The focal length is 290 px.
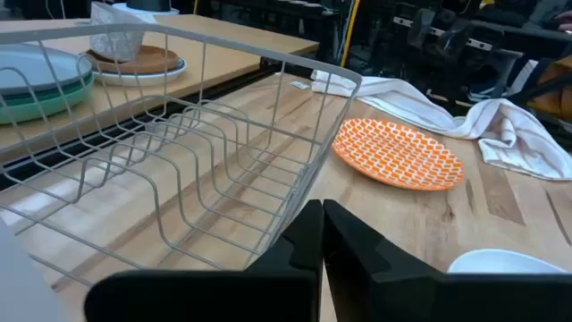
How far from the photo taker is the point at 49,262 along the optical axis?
0.802 ft

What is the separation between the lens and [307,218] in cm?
8.6

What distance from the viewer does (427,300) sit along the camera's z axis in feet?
0.123

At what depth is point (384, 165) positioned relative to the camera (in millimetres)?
449

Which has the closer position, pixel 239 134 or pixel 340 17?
pixel 239 134

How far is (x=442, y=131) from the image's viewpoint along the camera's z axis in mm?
605

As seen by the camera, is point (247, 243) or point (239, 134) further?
point (239, 134)

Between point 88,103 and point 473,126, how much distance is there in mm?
738

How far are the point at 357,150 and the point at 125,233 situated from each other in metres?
0.343

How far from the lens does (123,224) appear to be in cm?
29.0

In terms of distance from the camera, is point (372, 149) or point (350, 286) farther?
point (372, 149)

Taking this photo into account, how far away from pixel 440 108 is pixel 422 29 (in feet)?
0.608

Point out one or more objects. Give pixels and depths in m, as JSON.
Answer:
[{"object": "orange plate", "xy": [399, 155], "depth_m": 0.485}]

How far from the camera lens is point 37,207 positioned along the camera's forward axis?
0.291 meters

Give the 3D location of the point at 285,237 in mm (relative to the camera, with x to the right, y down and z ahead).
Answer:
(-1, 18, 73)

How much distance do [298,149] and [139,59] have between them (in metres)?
0.445

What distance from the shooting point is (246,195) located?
0.358 m

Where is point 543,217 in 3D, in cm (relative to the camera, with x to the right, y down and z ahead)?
(36.1, 7.5, 40.5)
